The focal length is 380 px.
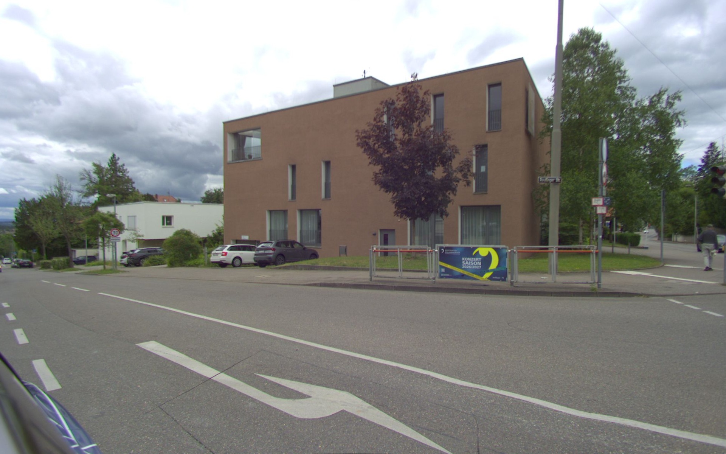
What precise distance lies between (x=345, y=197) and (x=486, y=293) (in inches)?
640

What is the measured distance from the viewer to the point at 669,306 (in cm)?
756

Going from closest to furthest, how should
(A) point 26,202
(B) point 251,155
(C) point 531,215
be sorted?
1. (C) point 531,215
2. (B) point 251,155
3. (A) point 26,202

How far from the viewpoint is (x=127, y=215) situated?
52302 mm

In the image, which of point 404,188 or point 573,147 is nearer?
point 404,188

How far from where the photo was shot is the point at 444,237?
2139 cm

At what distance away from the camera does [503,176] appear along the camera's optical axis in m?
19.6

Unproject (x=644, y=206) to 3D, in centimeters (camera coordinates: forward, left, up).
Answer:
(1749, -1330, 88)

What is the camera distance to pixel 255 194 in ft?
96.6

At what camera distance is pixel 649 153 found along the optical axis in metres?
19.0

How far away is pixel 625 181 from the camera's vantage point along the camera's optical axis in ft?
58.7

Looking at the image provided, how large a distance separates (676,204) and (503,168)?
824cm

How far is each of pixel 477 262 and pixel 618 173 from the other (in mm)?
16753

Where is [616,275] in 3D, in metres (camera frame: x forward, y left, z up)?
(11.92, -8.19, -1.54)

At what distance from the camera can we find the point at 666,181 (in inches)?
791

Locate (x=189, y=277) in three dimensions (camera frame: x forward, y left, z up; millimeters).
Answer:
(19625, 8749, -2588)

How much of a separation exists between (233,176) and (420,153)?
1970 cm

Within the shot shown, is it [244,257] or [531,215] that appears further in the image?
[244,257]

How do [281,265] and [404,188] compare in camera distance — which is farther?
[281,265]

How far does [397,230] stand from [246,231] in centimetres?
1336

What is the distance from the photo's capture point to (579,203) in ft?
60.2

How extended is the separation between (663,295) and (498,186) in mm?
11562

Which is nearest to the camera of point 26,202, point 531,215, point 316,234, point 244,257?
point 531,215
